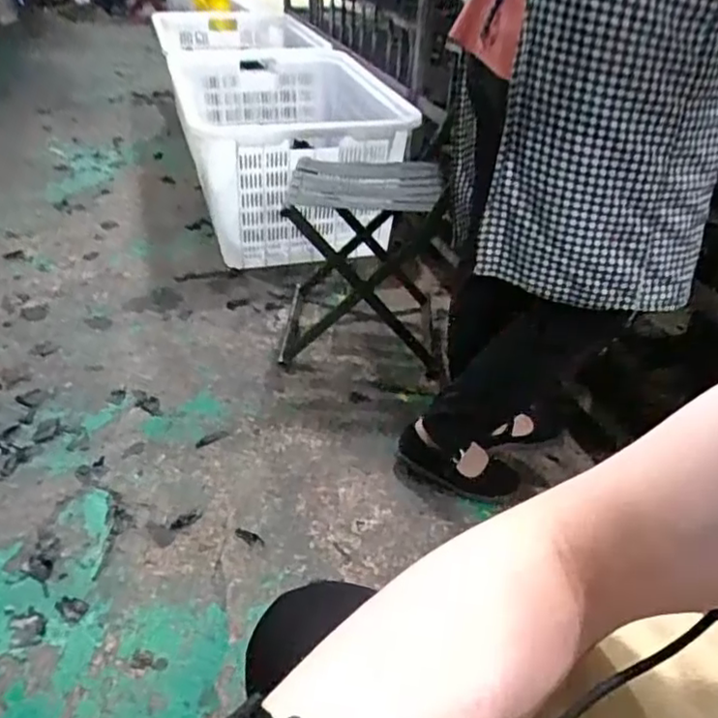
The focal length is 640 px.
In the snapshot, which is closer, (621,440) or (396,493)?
(396,493)

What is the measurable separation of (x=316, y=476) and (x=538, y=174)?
656 mm

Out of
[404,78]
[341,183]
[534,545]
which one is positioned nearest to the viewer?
[534,545]

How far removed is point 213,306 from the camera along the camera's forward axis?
1.672m

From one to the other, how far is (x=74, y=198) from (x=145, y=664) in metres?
2.112

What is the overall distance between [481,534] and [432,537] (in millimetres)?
733

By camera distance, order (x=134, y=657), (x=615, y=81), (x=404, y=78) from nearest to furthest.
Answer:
(x=615, y=81), (x=134, y=657), (x=404, y=78)

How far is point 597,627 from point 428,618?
0.277 feet

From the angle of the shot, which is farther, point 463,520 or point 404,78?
point 404,78

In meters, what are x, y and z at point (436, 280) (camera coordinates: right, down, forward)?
(0.209, -0.211, 1.712)

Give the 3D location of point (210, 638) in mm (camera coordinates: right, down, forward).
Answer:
(-204, 384, 879)

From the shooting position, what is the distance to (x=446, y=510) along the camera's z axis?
43.11 inches

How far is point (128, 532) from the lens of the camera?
1.034 metres

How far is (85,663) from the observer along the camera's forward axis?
0.846 meters

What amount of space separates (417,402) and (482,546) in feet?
3.205

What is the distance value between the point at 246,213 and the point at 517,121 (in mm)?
1124

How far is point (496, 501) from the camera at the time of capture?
1.127m

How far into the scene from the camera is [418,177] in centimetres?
139.0

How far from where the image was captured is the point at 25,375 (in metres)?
1.406

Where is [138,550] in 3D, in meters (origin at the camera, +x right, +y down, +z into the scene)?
(-0.345, 0.300, 1.002)

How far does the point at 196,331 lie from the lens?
157.7 cm

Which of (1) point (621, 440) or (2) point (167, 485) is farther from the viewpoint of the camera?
(1) point (621, 440)

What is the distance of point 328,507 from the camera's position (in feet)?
3.596
